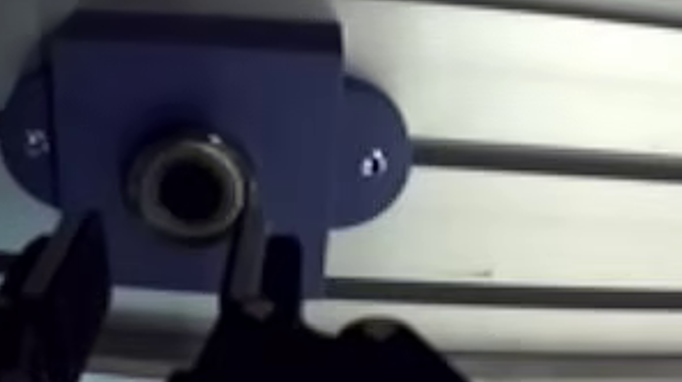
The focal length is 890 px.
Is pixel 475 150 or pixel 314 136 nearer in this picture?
pixel 314 136

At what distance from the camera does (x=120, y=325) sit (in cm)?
28.6

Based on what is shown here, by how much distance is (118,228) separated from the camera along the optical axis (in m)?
0.24

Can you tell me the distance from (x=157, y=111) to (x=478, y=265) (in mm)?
114

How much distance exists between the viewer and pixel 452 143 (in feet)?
0.86

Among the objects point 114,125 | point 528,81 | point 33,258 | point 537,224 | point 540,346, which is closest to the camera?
point 33,258

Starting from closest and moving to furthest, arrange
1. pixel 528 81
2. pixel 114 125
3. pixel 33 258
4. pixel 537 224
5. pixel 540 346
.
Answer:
pixel 33 258, pixel 114 125, pixel 528 81, pixel 537 224, pixel 540 346

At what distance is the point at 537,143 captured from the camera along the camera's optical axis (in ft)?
0.84

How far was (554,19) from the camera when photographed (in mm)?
239

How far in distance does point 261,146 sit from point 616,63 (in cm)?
10.5

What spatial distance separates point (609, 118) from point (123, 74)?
14.0cm

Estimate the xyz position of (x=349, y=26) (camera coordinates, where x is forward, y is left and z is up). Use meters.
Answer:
(0.239, -0.002, 0.045)

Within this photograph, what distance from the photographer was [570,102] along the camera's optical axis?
0.25 metres

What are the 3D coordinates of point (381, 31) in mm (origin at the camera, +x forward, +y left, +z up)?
(240, -11, 44)

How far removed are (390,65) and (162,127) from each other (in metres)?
0.07

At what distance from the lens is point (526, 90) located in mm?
249

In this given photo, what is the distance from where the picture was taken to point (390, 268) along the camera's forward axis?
27.7 centimetres

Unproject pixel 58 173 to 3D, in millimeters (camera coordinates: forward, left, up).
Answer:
(232, 77, 4)

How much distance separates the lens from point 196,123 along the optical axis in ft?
0.74

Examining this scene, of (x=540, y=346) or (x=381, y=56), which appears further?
(x=540, y=346)

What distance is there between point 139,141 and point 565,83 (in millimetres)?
121

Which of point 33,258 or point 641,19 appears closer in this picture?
point 33,258

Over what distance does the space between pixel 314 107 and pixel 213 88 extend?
26mm
